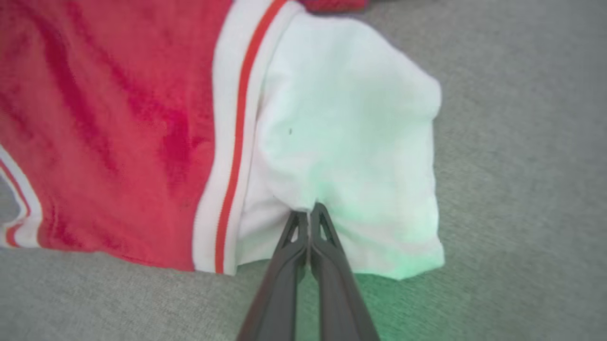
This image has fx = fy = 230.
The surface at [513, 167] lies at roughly 115 millimeters from the camera.
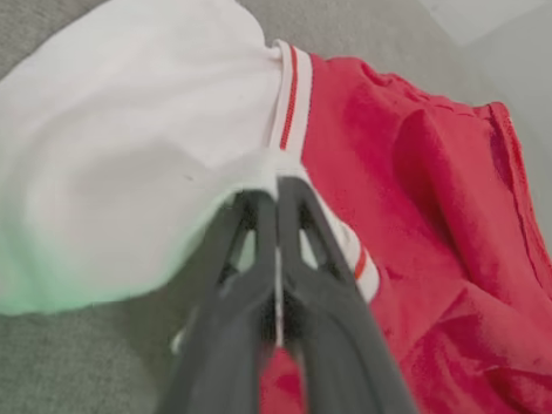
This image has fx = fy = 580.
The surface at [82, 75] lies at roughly 149 millimeters from the camera.
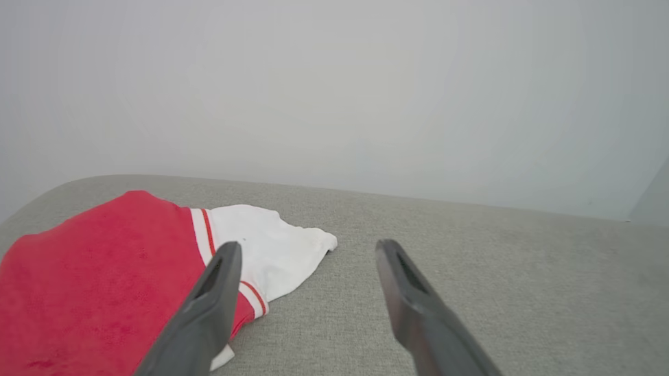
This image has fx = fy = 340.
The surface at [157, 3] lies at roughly 454 millimeters from the camera.
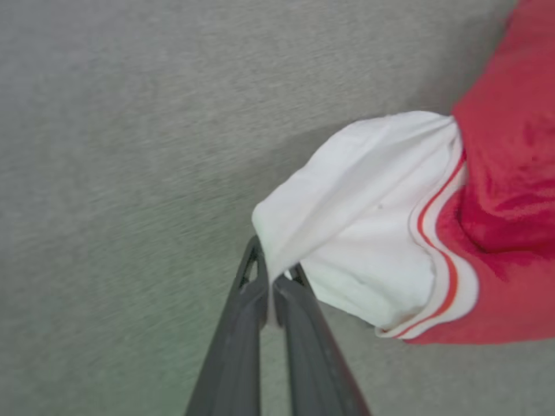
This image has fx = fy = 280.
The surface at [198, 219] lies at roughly 163 millimeters from the camera.
